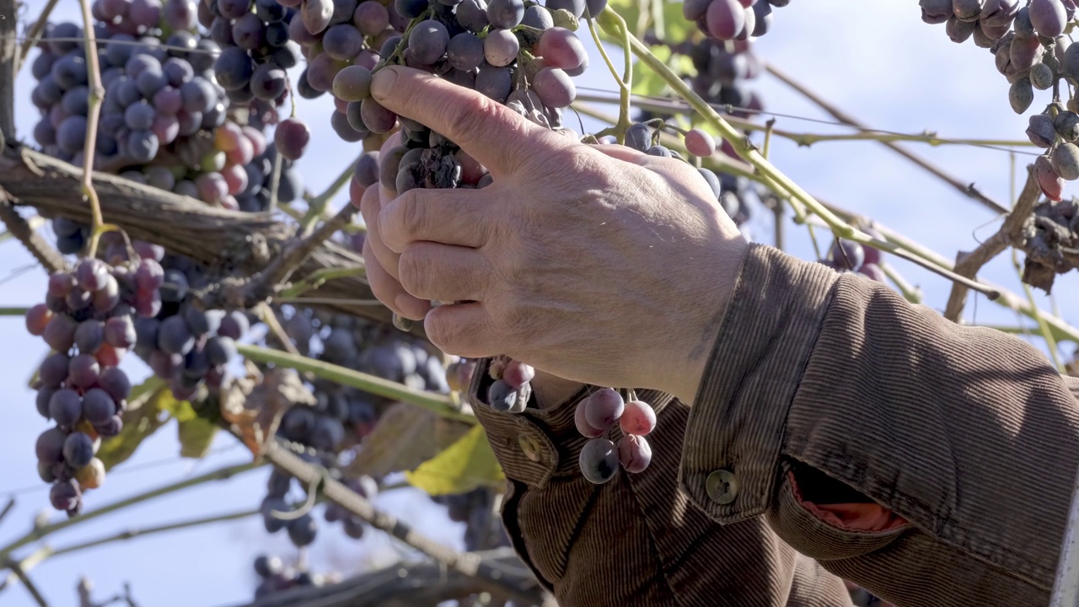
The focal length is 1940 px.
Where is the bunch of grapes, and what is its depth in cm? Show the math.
Position in the image: (87, 366)
Edge pixels: (58, 509), (106, 265)
Apparent span = sqrt((106 - 58)^2 + (509 - 265)^2) = 249 px
Physical span: about 12.6 cm
Depth = focal length * physical span / apparent span = 1940 * 12.6 / 249 = 98.2 cm
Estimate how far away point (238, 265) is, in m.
1.099
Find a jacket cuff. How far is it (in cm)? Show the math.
Position in the image: (752, 383)
Edge pixels: (713, 518), (791, 257)
Apparent span = sqrt((791 - 713)^2 + (518 - 257)^2) = 272 px
Physical span: about 9.4 cm
Depth = focal length * physical span / apparent span = 1940 * 9.4 / 272 = 67.0 cm
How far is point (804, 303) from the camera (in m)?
0.678
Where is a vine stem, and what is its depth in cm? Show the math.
Position in the image: (813, 137)
Edge pixels: (577, 99), (1029, 147)
Apparent span = sqrt((1029 - 577)^2 + (147 - 99)^2) = 455 px
Physical span: about 22.2 cm
Depth = focal length * physical span / apparent span = 1940 * 22.2 / 455 = 94.7 cm
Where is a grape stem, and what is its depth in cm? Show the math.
Position in the image: (764, 165)
Edge pixels: (599, 19), (994, 298)
Apparent span = sqrt((994 - 599)^2 + (298 - 19)^2) = 484 px
Physical span: about 19.6 cm
Depth = focal length * physical span / apparent span = 1940 * 19.6 / 484 = 78.6 cm
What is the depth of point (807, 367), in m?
0.663
